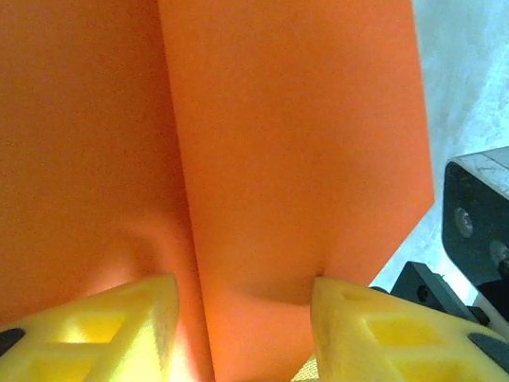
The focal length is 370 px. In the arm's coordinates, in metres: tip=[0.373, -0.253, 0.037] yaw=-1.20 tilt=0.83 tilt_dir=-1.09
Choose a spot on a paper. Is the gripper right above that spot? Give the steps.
Paper: pixel (277, 117)
Where the gripper would land: (245, 293)
Gap right in the image ≈ 0.007 m
Gap up in the image ≈ 0.045 m
Image right, in the arm's axes = (cos(yaw), sin(yaw)) = (cos(-1.20), sin(-1.20)) = (0.362, -0.932)
Image up, in the arm's axes = (-sin(yaw), cos(yaw)) = (0.932, 0.362)
Move = gap right × image right + gap up × image up = 0.007 × (0.362, -0.932) + 0.045 × (0.932, 0.362) = (0.044, 0.010) m
New position = tip + move = (0.373, -0.253) + (0.044, 0.010) = (0.417, -0.243) m
Length of the move = √(0.044² + 0.010²) = 0.045 m
Lined up (within 0.02 m)? 0.045 ≥ 0.02, so no
